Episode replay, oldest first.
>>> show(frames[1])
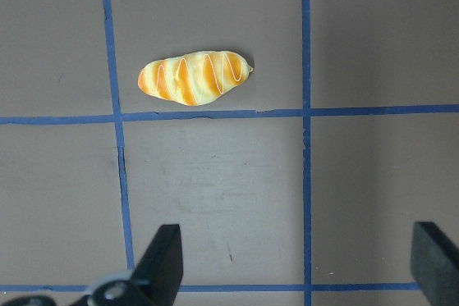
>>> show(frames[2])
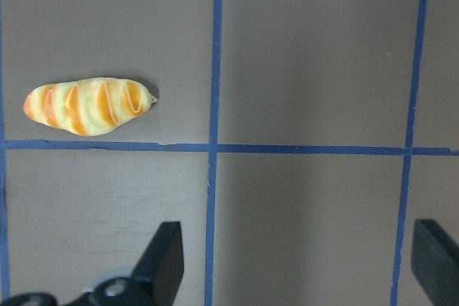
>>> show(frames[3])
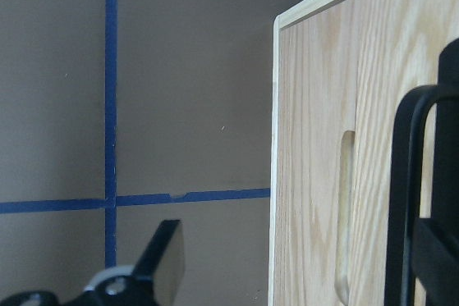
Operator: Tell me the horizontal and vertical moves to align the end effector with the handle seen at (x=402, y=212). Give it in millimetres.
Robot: 43 millimetres to the right, 8 millimetres up
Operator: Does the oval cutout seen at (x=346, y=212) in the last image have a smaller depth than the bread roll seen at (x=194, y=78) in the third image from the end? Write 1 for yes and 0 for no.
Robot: 1
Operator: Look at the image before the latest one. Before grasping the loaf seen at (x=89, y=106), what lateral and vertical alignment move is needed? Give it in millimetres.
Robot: 206 millimetres to the left, 21 millimetres up
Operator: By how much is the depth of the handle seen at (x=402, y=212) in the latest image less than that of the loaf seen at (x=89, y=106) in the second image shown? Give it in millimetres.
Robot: 243 millimetres
